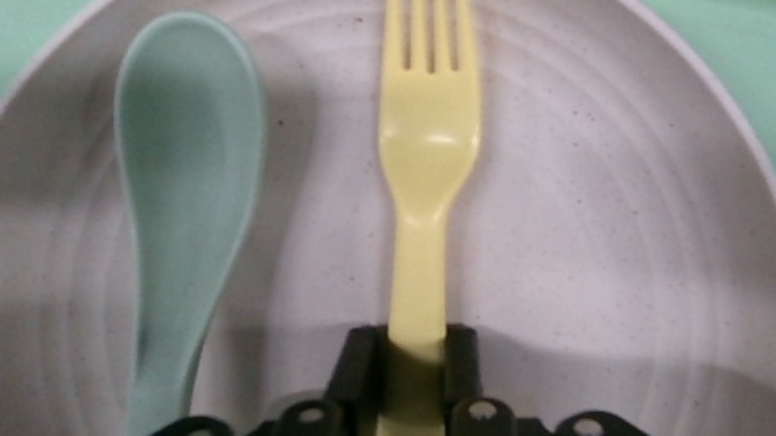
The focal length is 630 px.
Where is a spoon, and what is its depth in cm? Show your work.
Pixel: (189, 105)
Edges: (190, 12), (190, 402)
Size in pixels = 402 - 12 = 390 px
Real size ~ 9.6 cm
Distance from the camera = focal length * real size / size in pixels = 630 * 9.6 / 390 = 15.5 cm
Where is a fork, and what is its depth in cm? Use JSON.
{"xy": [430, 68], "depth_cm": 15.8}
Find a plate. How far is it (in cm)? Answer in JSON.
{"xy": [629, 275], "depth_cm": 16.2}
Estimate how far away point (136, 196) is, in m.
0.151
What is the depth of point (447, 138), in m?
0.155
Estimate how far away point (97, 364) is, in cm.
15.9
